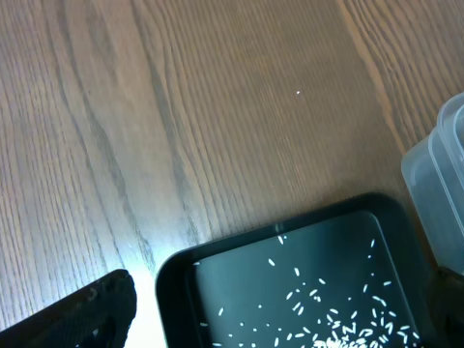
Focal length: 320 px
[request] How far are the gripper fingertips from the black tray seen at 220,275? Answer in a sentence.
[reply] The fingertips are 6.9 inches from the black tray seen at 220,275.
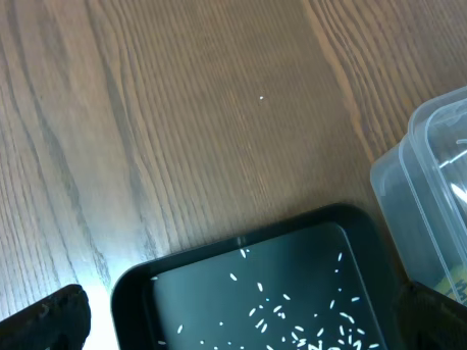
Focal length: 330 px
[request] How far are the gripper fingertips from the black tray seen at 179,291? Answer in a sentence.
[reply] The fingertips are 6.9 inches from the black tray seen at 179,291.
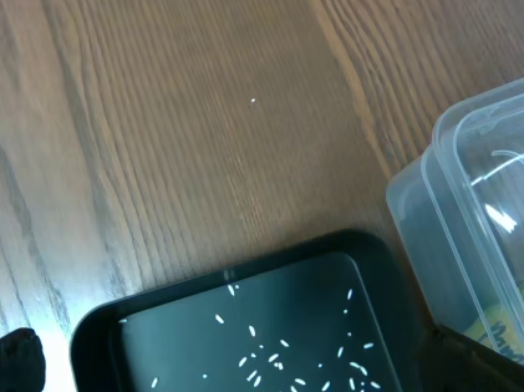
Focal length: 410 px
[request] How far are the gripper fingertips from the black tray seen at 153,336? Answer in a sentence.
[reply] The fingertips are 6.9 inches from the black tray seen at 153,336.
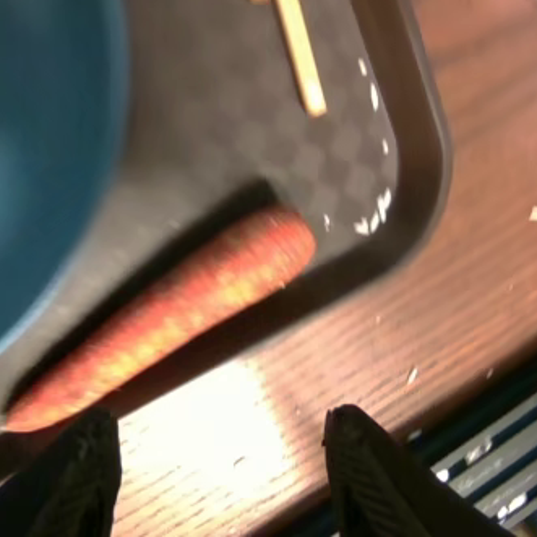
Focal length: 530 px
[request] How far are the gripper fingertips from the carrot seen at 258,253? Answer in a sentence.
[reply] The fingertips are 3.6 inches from the carrot seen at 258,253.
